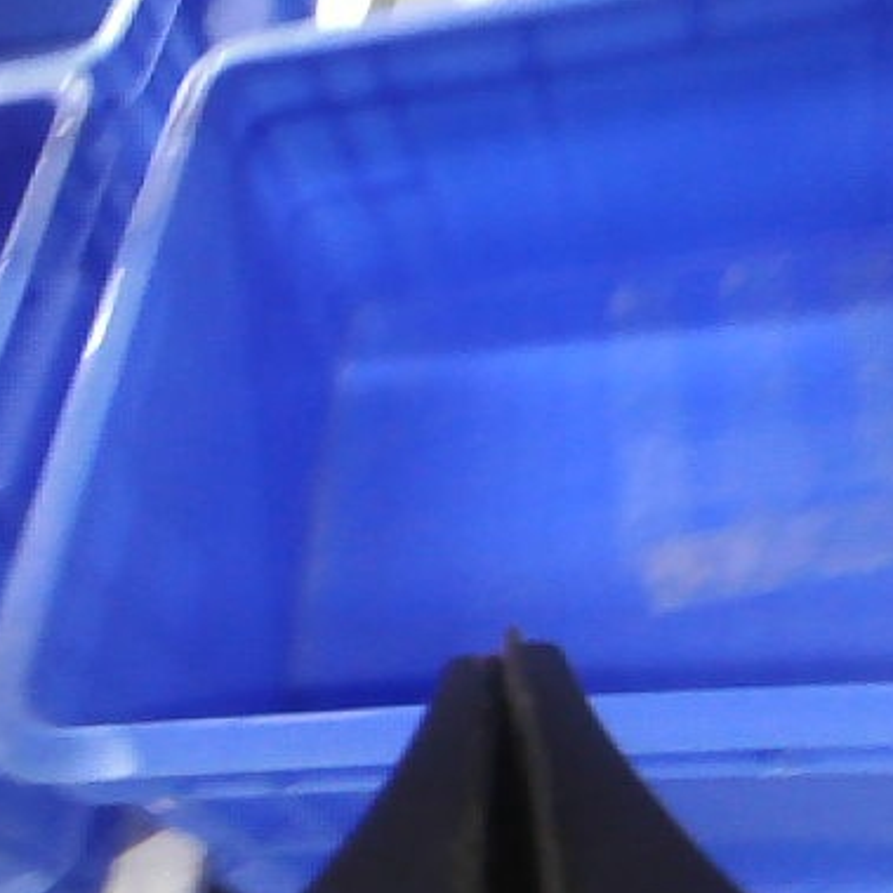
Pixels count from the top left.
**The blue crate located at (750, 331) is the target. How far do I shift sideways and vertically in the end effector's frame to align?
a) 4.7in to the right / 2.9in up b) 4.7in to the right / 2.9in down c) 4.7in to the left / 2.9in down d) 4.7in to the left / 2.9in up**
b)

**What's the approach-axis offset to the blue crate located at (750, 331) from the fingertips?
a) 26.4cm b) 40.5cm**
b)

